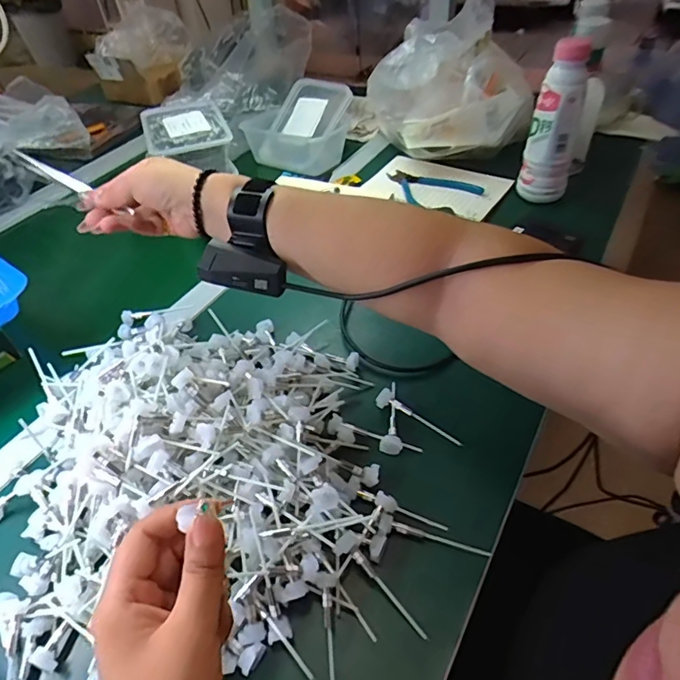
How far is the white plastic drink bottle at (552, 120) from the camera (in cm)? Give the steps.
Endpoints: (576, 37), (537, 203)
True size ≈ 22.8 cm
Size in the image = √((576 − 537)² + (203 − 37)²) = 171 px
Focal length ≈ 500 px
Depth = focal length × true size / size in the image = 500 × 22.8 / 171 = 66.7 cm
